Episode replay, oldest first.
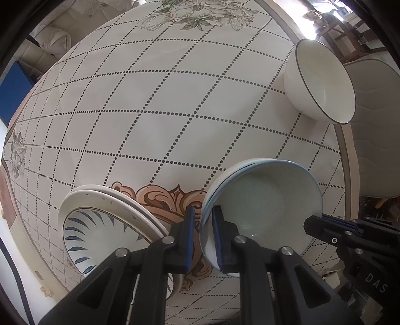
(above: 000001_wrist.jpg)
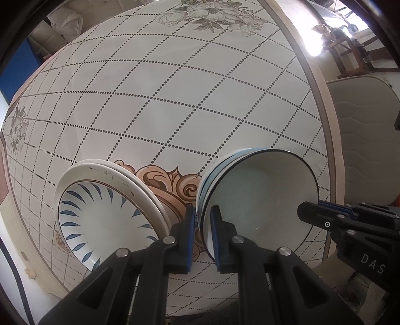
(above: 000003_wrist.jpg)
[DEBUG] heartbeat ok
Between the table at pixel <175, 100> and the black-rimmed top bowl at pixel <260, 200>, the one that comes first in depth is the black-rimmed top bowl.
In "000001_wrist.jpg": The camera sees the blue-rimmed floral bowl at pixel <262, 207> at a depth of 149 millimeters.
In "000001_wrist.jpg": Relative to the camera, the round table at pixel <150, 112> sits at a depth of 168 millimeters.
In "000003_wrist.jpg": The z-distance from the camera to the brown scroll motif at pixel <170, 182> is 201 millimeters.
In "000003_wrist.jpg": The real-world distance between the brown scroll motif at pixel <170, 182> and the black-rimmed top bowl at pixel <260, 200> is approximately 116 millimeters.
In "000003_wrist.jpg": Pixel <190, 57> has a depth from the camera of 175 millimeters.
